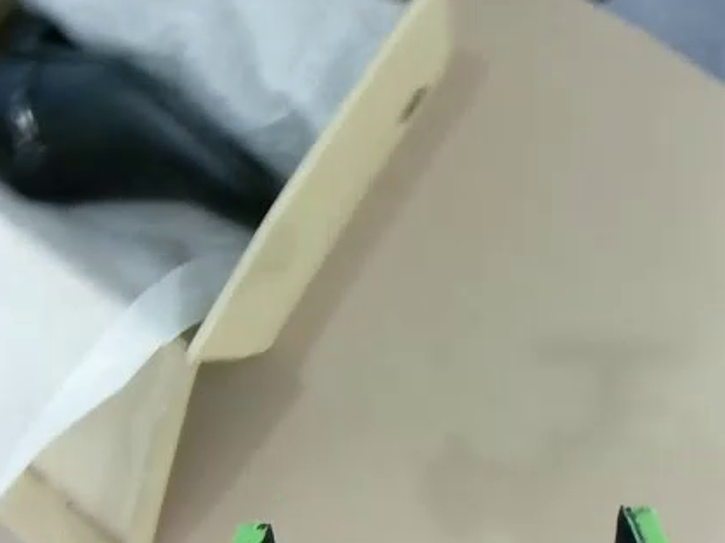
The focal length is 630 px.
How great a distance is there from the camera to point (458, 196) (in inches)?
14.12

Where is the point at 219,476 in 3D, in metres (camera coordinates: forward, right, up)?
(0.381, -0.092, -0.129)

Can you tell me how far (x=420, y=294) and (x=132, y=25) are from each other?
0.702ft

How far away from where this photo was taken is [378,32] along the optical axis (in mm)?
254

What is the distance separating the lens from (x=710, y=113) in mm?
328

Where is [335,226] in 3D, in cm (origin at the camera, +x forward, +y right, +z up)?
(34.4, -1.5, 2.5)

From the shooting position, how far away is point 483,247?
0.354 m

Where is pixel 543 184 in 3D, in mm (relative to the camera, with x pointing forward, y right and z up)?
(348, 102, 51)

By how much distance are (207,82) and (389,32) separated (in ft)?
0.284

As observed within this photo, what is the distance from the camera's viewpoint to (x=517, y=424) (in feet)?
1.123

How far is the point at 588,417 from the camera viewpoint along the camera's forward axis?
0.333 m

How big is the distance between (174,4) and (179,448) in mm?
268

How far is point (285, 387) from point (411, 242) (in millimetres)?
115

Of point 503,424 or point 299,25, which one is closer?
point 299,25

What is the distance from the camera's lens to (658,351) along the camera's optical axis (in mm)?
327

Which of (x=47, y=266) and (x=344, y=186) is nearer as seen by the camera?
(x=47, y=266)

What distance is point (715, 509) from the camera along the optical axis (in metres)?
0.311

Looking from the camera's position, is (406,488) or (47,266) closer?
(47,266)

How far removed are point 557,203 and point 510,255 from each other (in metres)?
0.040

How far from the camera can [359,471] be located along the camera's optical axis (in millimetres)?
361

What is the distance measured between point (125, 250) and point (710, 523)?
34.4 centimetres
